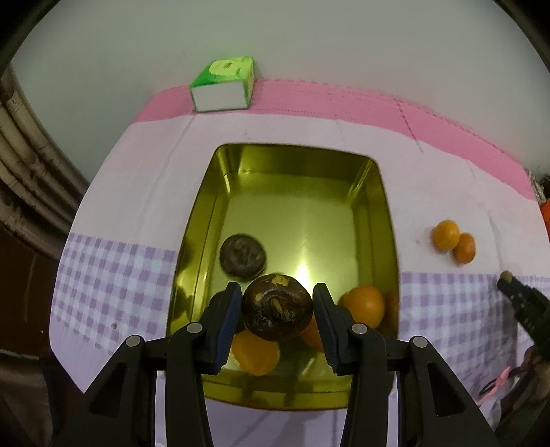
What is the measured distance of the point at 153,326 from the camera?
17.0 cm

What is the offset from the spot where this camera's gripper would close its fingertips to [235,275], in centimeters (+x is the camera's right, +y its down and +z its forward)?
(-3.5, 0.3, 5.0)

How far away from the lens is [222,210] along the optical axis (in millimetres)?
223

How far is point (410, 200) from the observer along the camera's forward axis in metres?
0.233

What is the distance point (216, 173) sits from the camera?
0.212 metres

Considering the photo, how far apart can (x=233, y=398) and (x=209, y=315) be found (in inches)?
3.61

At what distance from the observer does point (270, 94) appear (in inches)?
13.20

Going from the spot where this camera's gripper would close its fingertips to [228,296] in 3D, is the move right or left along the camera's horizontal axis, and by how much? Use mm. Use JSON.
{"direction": "left", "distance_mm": 22}

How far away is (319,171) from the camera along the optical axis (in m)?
0.233

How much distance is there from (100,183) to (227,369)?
328 mm

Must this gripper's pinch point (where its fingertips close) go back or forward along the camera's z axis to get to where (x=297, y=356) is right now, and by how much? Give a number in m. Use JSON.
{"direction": "forward", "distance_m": 0.033}

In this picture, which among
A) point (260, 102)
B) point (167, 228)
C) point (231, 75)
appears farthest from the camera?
point (260, 102)

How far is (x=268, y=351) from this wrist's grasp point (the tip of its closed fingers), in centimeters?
5.5

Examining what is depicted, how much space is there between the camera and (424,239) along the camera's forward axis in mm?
210

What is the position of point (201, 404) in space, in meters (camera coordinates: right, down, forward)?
(-0.020, 0.048, 0.041)

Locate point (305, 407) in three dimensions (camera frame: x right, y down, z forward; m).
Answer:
(0.021, 0.123, 0.110)

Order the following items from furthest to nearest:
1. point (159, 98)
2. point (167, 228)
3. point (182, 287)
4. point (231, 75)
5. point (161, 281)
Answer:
point (159, 98) → point (231, 75) → point (167, 228) → point (161, 281) → point (182, 287)

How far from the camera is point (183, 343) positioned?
0.207 feet

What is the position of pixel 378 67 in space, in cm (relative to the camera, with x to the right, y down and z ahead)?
(21.1, -33.6, 29.2)

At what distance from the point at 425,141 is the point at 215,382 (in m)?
0.472

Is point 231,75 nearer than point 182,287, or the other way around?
point 182,287

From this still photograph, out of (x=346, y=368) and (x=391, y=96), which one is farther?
(x=391, y=96)

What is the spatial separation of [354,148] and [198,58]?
0.371 metres

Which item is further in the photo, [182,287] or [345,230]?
[345,230]

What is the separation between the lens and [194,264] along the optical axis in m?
0.181

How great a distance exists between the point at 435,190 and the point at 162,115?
489mm

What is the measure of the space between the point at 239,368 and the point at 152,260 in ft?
0.462
